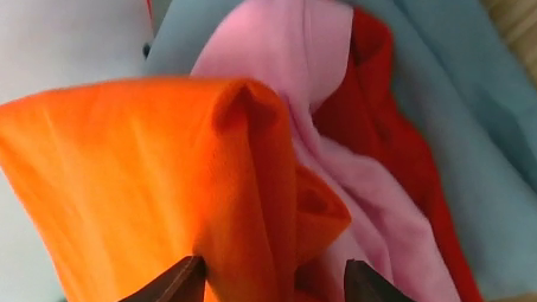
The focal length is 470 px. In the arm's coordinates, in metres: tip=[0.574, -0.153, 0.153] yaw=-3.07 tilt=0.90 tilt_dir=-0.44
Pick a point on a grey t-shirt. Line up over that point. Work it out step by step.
Grey t-shirt: pixel (458, 74)
Spot straight below the gripper: (272, 259)
Gap right in the picture ≈ -0.001 m
Gap up in the picture ≈ 0.045 m
Picture right, in the arm's axes = (cos(yaw), sin(yaw)) = (cos(-3.07), sin(-3.07)) = (-0.997, -0.072)
Picture up, in the arm's axes = (-sin(yaw), cos(yaw)) = (0.072, -0.997)
Move = gap right × picture right + gap up × picture up = -0.001 × (-0.997, -0.072) + 0.045 × (0.072, -0.997) = (0.004, -0.045) m
Target = tip + move = (0.574, -0.153) + (0.004, -0.045) = (0.578, -0.198) m
Length of the move = √(0.004² + (-0.045)²) = 0.045 m
Lined up before the move (within 0.02 m)? 0.045 ≥ 0.02, so no
